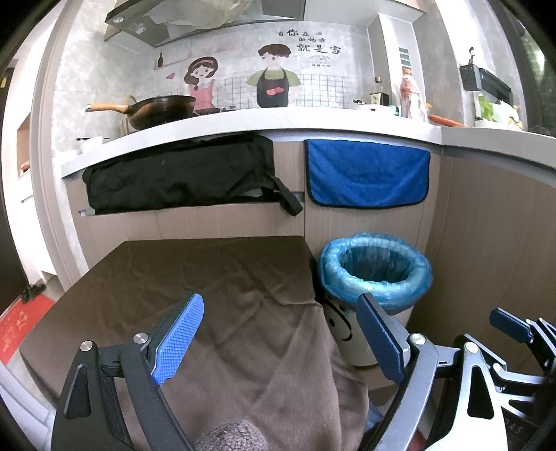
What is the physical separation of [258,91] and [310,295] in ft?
3.269

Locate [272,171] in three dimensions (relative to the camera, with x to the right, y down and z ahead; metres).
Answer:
(-0.014, -0.151, 0.499)

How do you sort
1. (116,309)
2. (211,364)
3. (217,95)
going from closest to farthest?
(211,364), (116,309), (217,95)

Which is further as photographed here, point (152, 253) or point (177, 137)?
point (152, 253)

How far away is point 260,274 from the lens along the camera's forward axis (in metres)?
0.411

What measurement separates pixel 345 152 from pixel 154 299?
0.524 meters

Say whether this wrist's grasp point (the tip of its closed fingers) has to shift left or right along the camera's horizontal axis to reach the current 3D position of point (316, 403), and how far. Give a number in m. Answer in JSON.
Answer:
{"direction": "right", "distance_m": 0.040}

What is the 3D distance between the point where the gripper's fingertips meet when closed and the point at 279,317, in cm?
19.4

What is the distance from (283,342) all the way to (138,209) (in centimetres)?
57.0

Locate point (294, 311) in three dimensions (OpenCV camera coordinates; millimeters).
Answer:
(24, 119, 315)

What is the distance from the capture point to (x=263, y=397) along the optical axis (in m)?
0.182

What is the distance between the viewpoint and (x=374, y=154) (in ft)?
1.544

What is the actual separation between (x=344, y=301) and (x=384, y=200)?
0.981ft

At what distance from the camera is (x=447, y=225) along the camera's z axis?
469 mm

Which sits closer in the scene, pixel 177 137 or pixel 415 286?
pixel 415 286

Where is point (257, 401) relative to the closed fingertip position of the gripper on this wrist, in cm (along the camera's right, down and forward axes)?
(-2.2, 14.5, 4.7)

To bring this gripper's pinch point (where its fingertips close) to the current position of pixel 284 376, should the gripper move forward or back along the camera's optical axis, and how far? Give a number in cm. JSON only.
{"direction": "forward", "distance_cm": 7.8}

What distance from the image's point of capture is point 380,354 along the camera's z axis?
0.244 feet

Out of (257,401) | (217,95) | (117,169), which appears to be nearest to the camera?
(257,401)

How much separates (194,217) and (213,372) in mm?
443

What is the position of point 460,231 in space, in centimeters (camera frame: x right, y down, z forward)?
(48.1, -0.9, 41.2)

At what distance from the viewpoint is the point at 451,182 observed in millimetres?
436

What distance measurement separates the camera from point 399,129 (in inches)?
16.85

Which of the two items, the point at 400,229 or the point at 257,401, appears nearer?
the point at 257,401

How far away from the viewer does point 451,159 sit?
418 mm

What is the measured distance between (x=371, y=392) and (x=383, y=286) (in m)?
0.316

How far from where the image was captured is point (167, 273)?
16.30 inches
